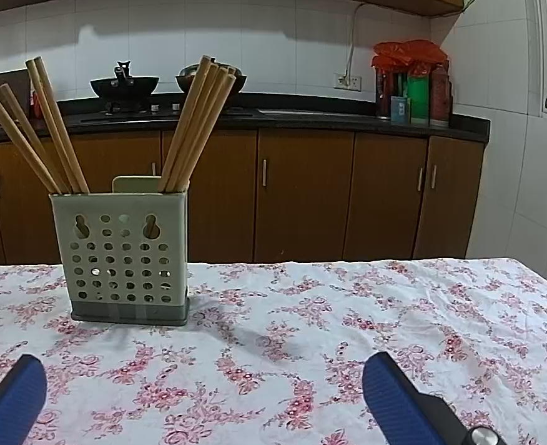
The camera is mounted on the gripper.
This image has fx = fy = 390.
(1) How far away does the spot at (469, 135) sit from the point where this was shot? Give it in feet.
Solution: Approximately 5.6 ft
(2) Tell me how far into the scene the pale green holder at (126, 260) sits, measured from the camera. Give it in feet.
Solution: Approximately 1.2 ft
(3) The spot at (381, 389) — depth? Give it in feet.
Solution: Approximately 0.3 ft
(4) Which has the larger distance to the camera, the spot at (516, 135) or the flowered cloth at (271, 439)?
Solution: The spot at (516, 135)
(5) Does the spot at (439, 116) lie farther from the camera than the spot at (276, 217)?
Solution: Yes
